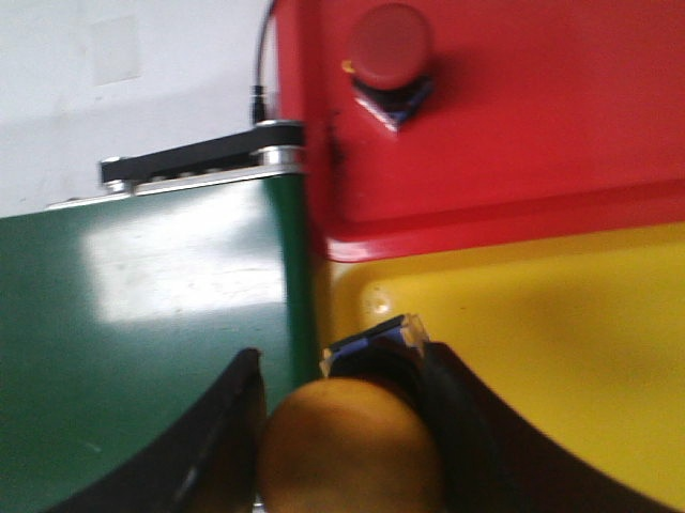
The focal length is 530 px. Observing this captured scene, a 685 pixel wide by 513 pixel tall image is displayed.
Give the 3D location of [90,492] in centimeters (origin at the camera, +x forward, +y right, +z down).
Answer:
(6.6, -3.1, 3.1)

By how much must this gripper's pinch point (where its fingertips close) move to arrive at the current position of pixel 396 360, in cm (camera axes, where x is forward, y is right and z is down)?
(0.7, 1.1, -0.5)

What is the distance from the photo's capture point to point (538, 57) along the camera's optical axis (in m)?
0.301

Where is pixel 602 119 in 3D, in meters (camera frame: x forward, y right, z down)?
(0.292, 0.144, -0.069)

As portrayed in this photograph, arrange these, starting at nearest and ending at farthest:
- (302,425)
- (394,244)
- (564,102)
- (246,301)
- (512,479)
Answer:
(512,479)
(302,425)
(246,301)
(394,244)
(564,102)

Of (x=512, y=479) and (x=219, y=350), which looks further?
(x=219, y=350)

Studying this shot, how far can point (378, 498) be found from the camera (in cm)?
8.7

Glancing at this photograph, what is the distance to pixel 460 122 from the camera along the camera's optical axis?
30.3 cm

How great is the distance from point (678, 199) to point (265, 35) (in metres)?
0.242

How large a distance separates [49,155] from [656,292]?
367 millimetres

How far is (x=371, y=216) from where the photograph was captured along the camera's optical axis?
305 mm

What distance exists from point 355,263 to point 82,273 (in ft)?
0.439

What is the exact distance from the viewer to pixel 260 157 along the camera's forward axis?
0.248m

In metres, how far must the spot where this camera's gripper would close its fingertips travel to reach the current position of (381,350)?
0.014

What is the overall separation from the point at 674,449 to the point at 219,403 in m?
0.288

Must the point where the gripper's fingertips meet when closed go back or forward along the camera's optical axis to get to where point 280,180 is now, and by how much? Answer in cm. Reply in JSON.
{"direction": "forward", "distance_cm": 12.7}

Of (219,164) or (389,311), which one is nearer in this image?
(219,164)

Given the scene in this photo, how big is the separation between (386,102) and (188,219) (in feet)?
0.385

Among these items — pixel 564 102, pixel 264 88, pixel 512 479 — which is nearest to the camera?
pixel 512 479

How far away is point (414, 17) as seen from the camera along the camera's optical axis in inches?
9.28

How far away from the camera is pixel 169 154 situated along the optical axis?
0.265 m

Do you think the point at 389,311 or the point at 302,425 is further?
the point at 389,311

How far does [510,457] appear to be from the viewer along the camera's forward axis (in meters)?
0.072

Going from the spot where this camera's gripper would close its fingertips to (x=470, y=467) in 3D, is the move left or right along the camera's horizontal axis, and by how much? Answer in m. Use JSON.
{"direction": "right", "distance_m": 0.017}

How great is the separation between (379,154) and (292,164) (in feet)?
0.256

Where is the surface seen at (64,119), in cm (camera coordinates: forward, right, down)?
(33.7, -17.4, -8.0)

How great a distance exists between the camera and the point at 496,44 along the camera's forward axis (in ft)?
0.996
